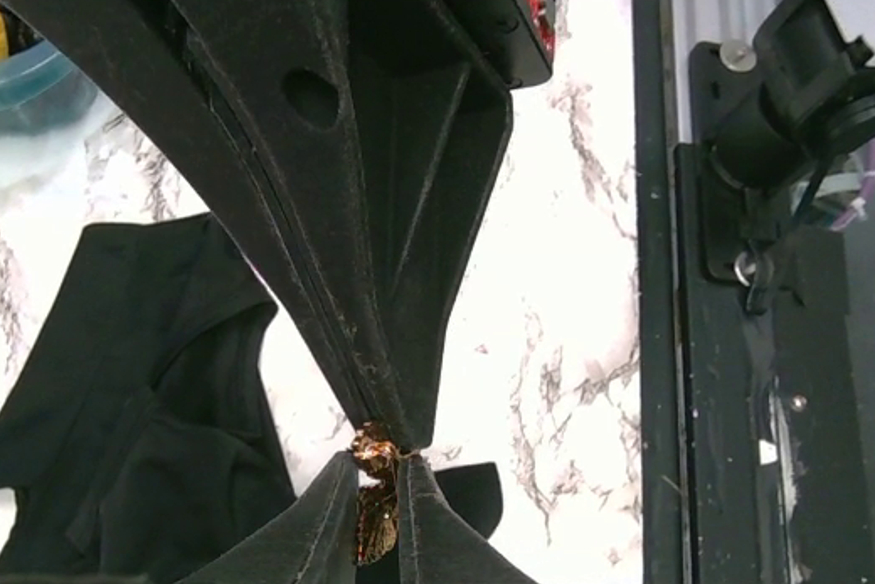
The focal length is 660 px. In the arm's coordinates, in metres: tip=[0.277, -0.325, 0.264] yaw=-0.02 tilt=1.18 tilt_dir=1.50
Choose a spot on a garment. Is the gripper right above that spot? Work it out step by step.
Garment: pixel (130, 438)
Spot straight below the gripper: (378, 469)
Gap right in the image ≈ -0.103 m
Gap up in the image ≈ 0.044 m
Image right, in the arm's axes = (cos(yaw), sin(yaw)) = (cos(-0.02), sin(-0.02)) = (1.000, -0.020)
Image up, in the arm's axes = (-sin(yaw), cos(yaw)) = (0.020, 1.000)
Move = gap right × image right + gap up × image up = -0.103 × (1.000, -0.020) + 0.044 × (0.020, 1.000) = (-0.102, 0.046) m
Target = tip + move = (0.277, -0.325) + (-0.102, 0.046) = (0.175, -0.279) m
Length of the move = √((-0.102)² + 0.046²) = 0.112 m
Lined up (within 0.02 m)? 0.112 ≥ 0.02, so no
